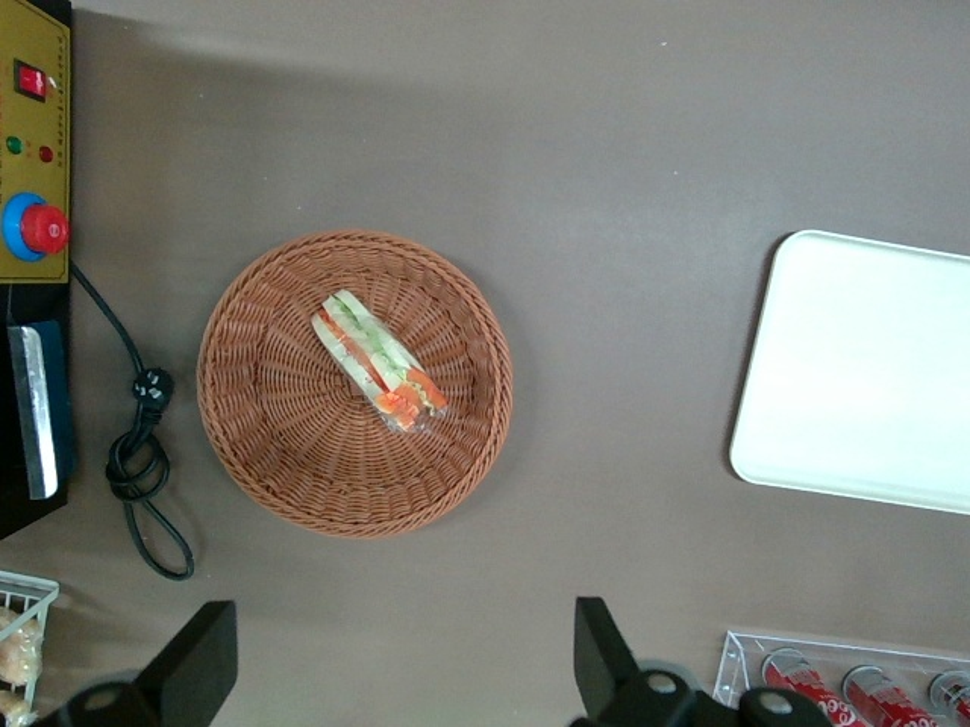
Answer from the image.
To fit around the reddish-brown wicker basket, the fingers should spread 29 centimeters.
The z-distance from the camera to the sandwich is 53 centimeters.
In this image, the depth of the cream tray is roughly 61 centimeters.
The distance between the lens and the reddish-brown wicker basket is 58 centimeters.
